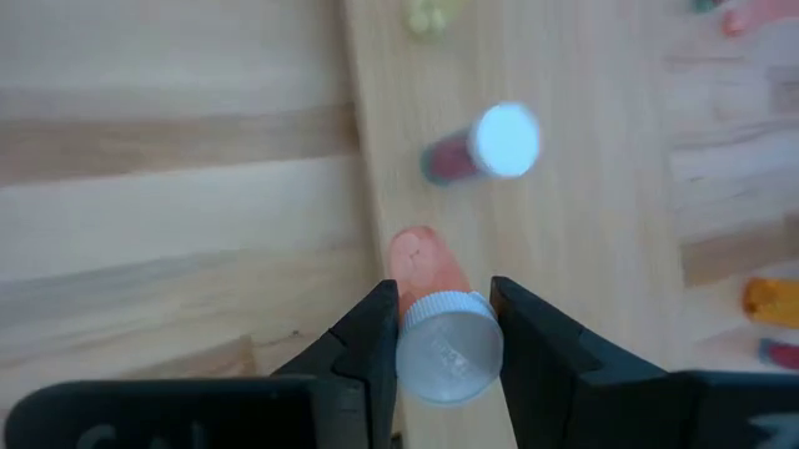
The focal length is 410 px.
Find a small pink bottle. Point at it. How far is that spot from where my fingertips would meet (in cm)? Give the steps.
Where the fingertips would meet: at (440, 299), depth ≈ 11.0 cm
Small pink bottle: at (490, 150), depth ≈ 14.1 cm
Ahead = object depth − fingertip depth = 14.1 − 11.0 = 3.1 cm
Right of the fingertips ≈ 2.0 cm
Down from the fingertips ≈ -4.6 cm
Straight-line distance = √(ahead² + right² + down²) = √(3.1² + 2.0² + (-4.6)²) = 5.9 cm
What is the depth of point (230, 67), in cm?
21.3
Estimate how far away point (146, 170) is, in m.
0.20
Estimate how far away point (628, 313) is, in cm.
23.9
